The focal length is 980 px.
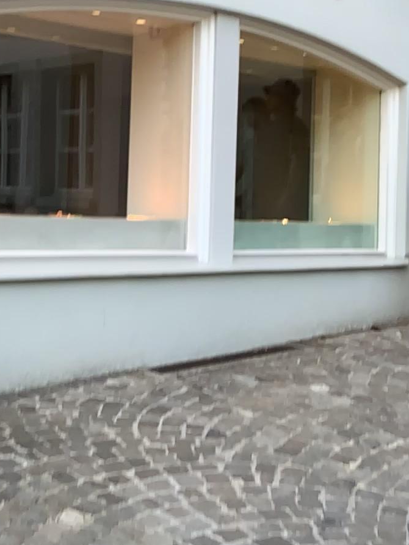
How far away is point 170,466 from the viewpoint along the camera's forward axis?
3586 mm

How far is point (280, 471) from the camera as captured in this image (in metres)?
3.58

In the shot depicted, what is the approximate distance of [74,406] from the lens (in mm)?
4195

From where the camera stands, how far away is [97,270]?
15.3 ft

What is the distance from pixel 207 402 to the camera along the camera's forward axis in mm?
4302

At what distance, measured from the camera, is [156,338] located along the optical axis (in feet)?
16.1

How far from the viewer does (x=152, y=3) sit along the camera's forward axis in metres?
4.66
